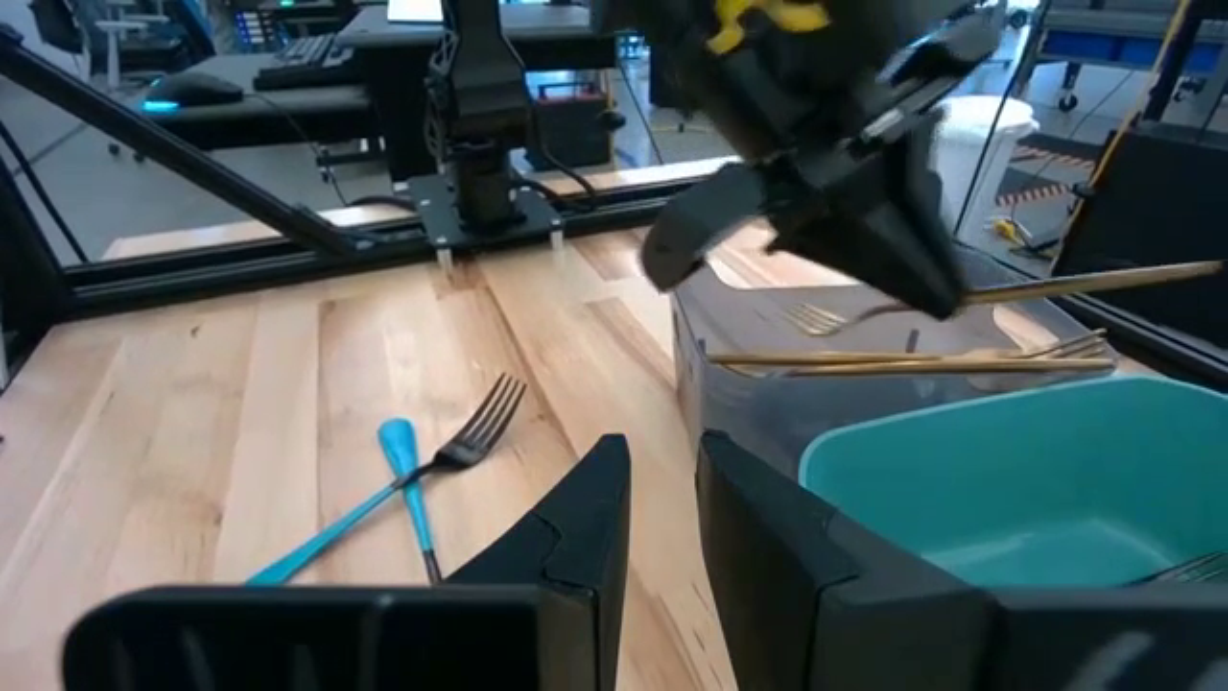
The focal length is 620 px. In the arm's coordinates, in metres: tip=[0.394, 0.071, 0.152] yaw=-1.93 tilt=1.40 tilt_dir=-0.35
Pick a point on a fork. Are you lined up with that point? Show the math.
Fork: at (471, 444)
Where the gripper would land if lowered straight down: below the image
Gap right in the image ≈ -0.098 m
Gap up in the image ≈ 0.200 m
Image right, in the arm's axes = (cos(yaw), sin(yaw)) = (cos(-1.93), sin(-1.93)) = (-0.352, -0.936)
Image up, in the arm's axes = (-sin(yaw), cos(yaw)) = (0.936, -0.352)
Move = gap right · image right + gap up · image up = -0.098 · (-0.352, -0.936) + 0.200 · (0.936, -0.352) = (0.222, 0.021) m
Goal = tip + move = (0.394, 0.071) + (0.222, 0.021) = (0.616, 0.092) m
Distance to move = √(0.222² + 0.021²) = 0.223 m
Lined up (within 0.02 m)? 0.223 ≥ 0.02, so no
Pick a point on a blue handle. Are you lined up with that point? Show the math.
Blue handle: at (398, 440)
Where the gripper would land if lowered straight down: below the image
Gap right in the image ≈ -0.140 m
Gap up in the image ≈ 0.202 m
Image right, in the arm's axes = (cos(yaw), sin(yaw)) = (cos(-1.93), sin(-1.93)) = (-0.352, -0.936)
Image up, in the arm's axes = (-sin(yaw), cos(yaw)) = (0.936, -0.352)
Move = gap right · image right + gap up · image up = -0.140 · (-0.352, -0.936) + 0.202 · (0.936, -0.352) = (0.238, 0.060) m
Goal = tip + move = (0.394, 0.071) + (0.238, 0.060) = (0.632, 0.131) m
Distance to move = √(0.238² + 0.060²) = 0.245 m
Lined up (within 0.02 m)? 0.245 ≥ 0.02, so no
